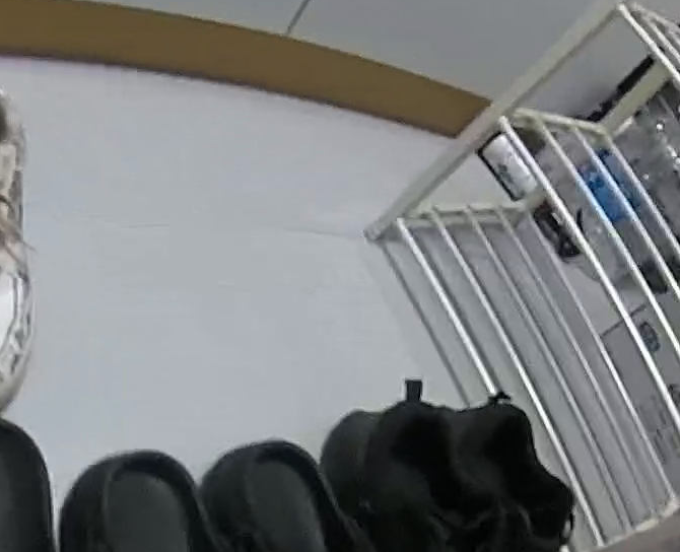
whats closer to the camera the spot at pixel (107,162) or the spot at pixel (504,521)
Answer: the spot at pixel (504,521)
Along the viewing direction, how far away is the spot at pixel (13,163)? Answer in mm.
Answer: about 543 mm
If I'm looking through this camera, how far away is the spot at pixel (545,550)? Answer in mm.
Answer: about 592 mm
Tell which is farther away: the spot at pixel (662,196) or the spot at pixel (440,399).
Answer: the spot at pixel (662,196)
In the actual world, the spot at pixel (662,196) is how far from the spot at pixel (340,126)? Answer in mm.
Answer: about 513 mm
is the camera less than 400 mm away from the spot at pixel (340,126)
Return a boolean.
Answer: false
